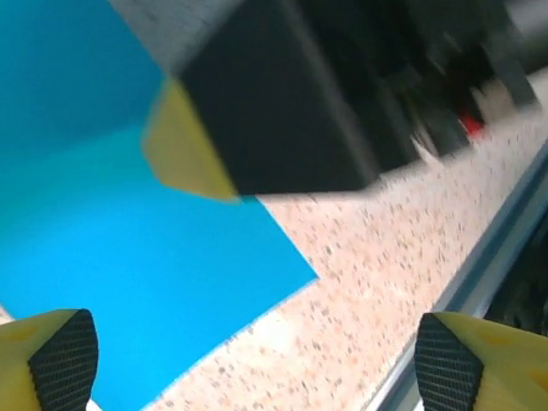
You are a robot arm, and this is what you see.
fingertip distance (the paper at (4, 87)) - 15 cm
